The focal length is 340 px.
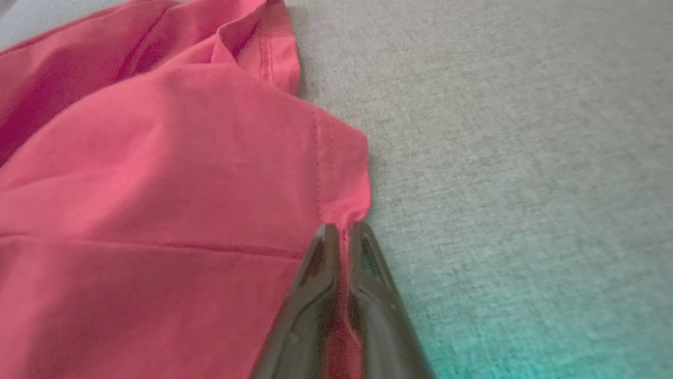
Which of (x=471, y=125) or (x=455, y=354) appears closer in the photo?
(x=455, y=354)

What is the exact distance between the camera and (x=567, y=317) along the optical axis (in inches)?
3.17

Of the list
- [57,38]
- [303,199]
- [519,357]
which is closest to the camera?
[519,357]

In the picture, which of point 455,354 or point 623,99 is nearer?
point 455,354

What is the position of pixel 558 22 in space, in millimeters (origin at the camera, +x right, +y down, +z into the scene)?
(99, -75, 154)

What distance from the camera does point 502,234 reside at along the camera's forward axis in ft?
0.31

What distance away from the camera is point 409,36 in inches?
6.50

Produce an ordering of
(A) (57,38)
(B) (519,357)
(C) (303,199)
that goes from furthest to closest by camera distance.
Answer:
(A) (57,38) > (C) (303,199) > (B) (519,357)

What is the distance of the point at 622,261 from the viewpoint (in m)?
0.09

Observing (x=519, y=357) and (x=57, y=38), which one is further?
(x=57, y=38)

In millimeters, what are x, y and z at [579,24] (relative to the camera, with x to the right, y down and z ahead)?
(107, -73, 150)

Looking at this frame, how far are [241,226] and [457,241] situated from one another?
6.2 centimetres

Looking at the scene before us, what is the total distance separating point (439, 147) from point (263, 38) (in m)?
0.10

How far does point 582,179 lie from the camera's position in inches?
4.00

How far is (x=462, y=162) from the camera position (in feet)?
0.37

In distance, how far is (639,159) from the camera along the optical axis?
10.3 cm

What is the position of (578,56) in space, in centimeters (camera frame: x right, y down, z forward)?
(9.6, -5.3, 13.6)

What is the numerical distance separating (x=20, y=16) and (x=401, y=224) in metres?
0.62

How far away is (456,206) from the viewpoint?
104mm

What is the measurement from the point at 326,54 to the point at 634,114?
0.408 ft

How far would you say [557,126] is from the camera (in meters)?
0.12

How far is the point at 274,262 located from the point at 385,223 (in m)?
0.04

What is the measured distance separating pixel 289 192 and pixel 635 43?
151 mm
